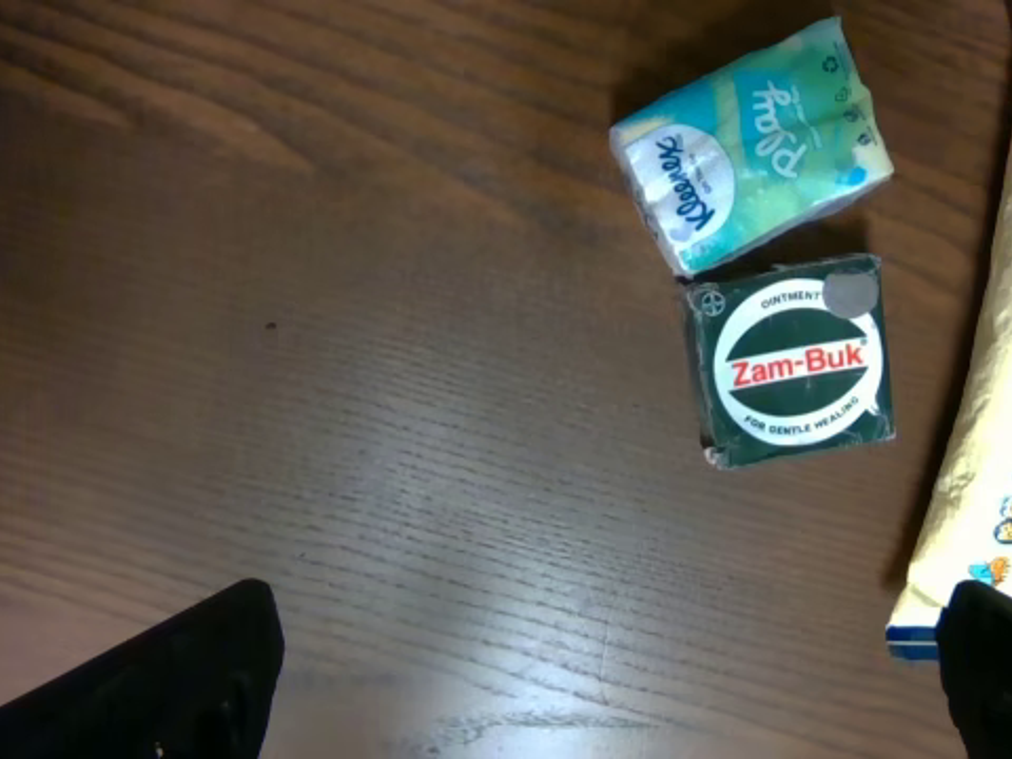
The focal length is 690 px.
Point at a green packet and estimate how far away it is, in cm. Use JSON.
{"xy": [751, 150], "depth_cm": 20.3}
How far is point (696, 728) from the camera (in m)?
0.28
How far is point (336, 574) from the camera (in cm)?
25.9
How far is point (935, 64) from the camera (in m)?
0.23
